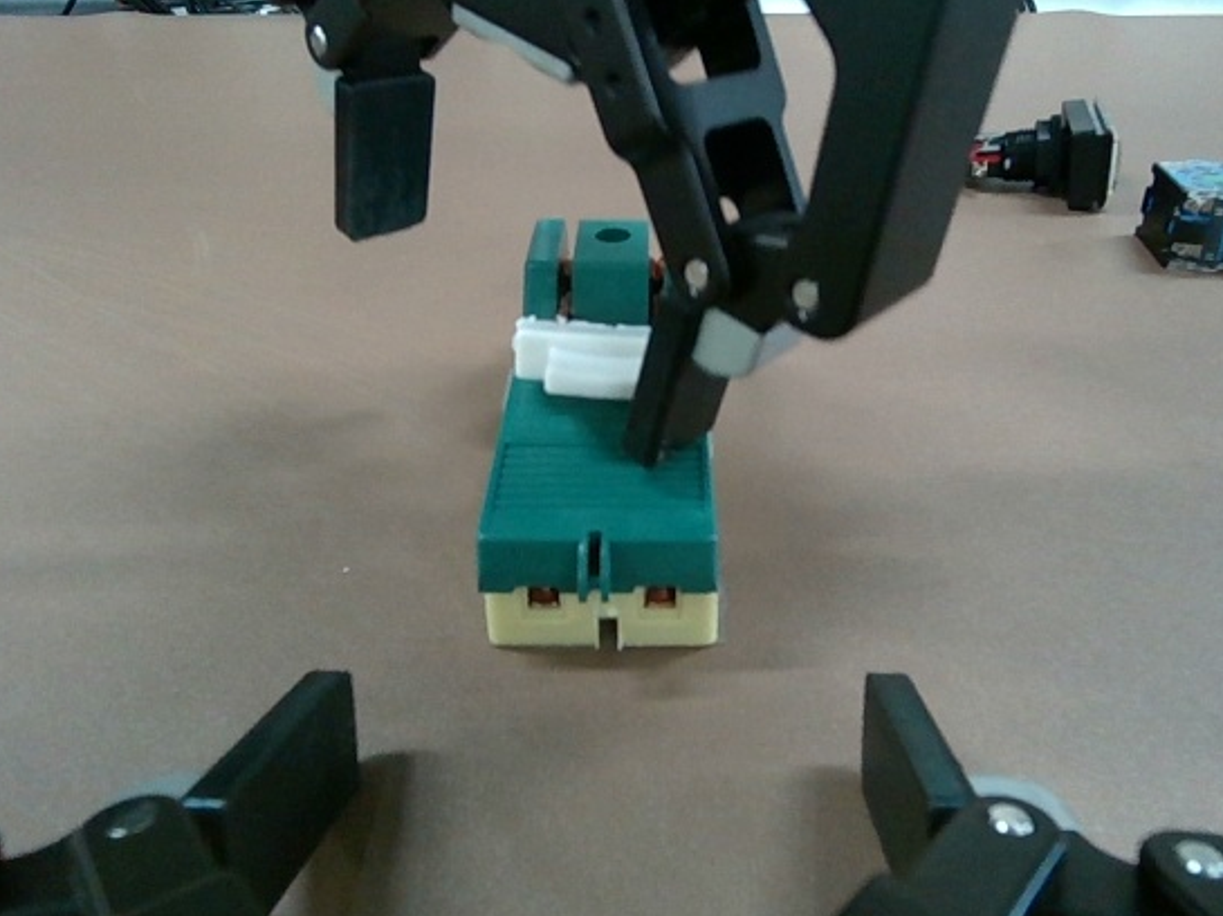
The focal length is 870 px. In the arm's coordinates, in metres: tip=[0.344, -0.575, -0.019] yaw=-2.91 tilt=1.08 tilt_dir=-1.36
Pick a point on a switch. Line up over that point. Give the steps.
Switch: at (604, 513)
Spot straight below the gripper: (609, 724)
Offset right in the image ≈ 0.000 m
Offset up in the image ≈ 0.016 m
Image right, in the arm's axes = (cos(yaw), sin(yaw)) = (cos(-2.91), sin(-2.91)) = (-0.973, -0.230)
Image up, in the arm's axes = (-sin(yaw), cos(yaw)) = (0.230, -0.973)
Move = offset right × image right + offset up × image up = 0.000 × (-0.973, -0.230) + 0.016 × (0.230, -0.973) = (0.004, -0.016) m
Goal = tip + move = (0.344, -0.575) + (0.004, -0.016) = (0.348, -0.591) m
Distance to move = √(0.004² + (-0.016)²) = 0.016 m
Lined up before the move (within 0.02 m)? 0.016 < 0.02, so yes
